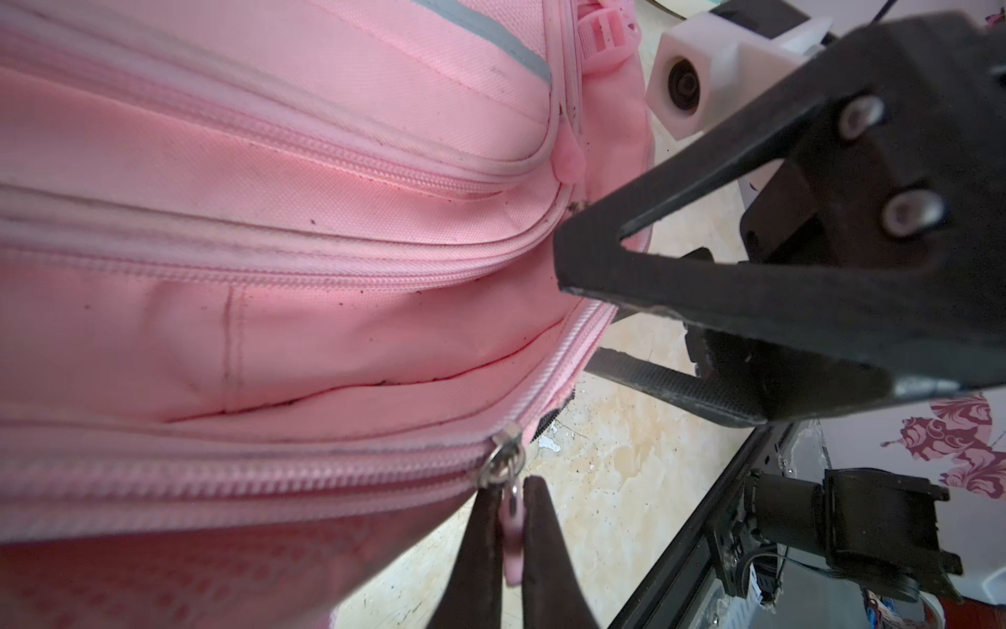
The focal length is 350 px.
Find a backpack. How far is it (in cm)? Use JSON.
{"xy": [291, 184], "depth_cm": 9.3}
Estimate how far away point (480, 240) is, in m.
0.133
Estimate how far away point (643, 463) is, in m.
0.305
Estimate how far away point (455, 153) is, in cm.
12.6
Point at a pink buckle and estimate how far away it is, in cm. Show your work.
Pixel: (609, 31)
Edges: (579, 38), (641, 32)
Size in pixels = √((641 − 579)² + (38 − 32)²) = 62 px
Actual size ≈ 3.2 cm
Depth = focal length × actual size / size in pixels = 350 × 3.2 / 62 = 18.1 cm
